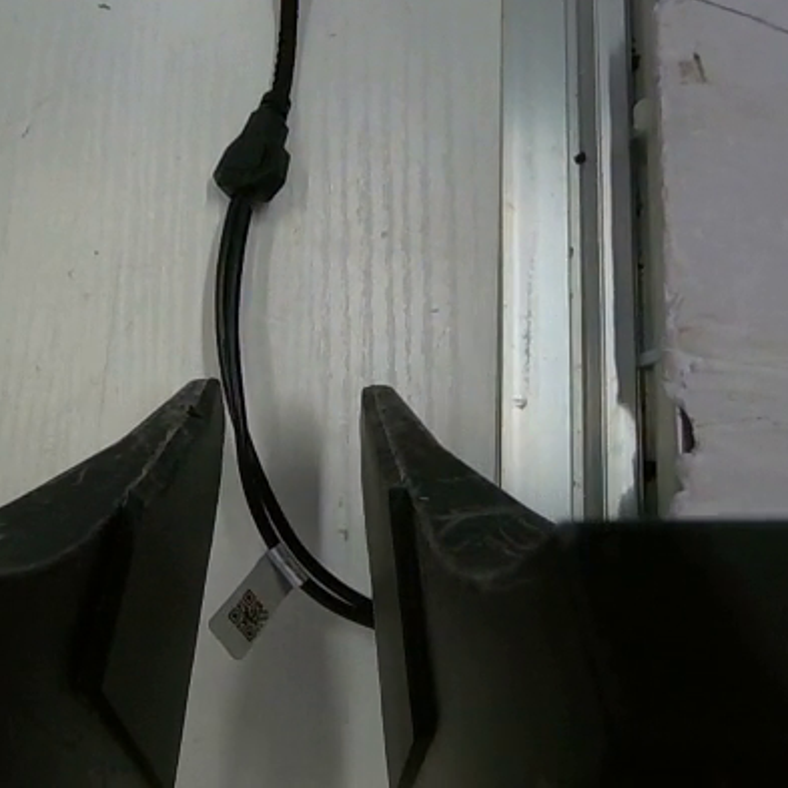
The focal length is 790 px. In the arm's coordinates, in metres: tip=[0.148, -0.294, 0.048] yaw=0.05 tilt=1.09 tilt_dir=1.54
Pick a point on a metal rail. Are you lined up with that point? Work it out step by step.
Metal rail: at (574, 227)
Where the gripper would land if it went straight down: (274, 416)
Error right in the picture ≈ 0.078 m
Error up in the picture ≈ 0.050 m
Picture right, in the arm's axes = (cos(yaw), sin(yaw)) = (cos(0.05), sin(0.05)) = (0.999, 0.050)
Picture up, in the arm's axes = (-sin(yaw), cos(yaw)) = (-0.050, 0.999)
Move = error right × picture right + error up × picture up = 0.078 × (0.999, 0.050) + 0.050 × (-0.050, 0.999) = (0.075, 0.054) m
Target = tip + move = (0.148, -0.294) + (0.075, 0.054) = (0.223, -0.240) m
Length of the move = √(0.075² + 0.054²) = 0.092 m
Lined up (within 0.02 m)? 0.092 ≥ 0.02, so no
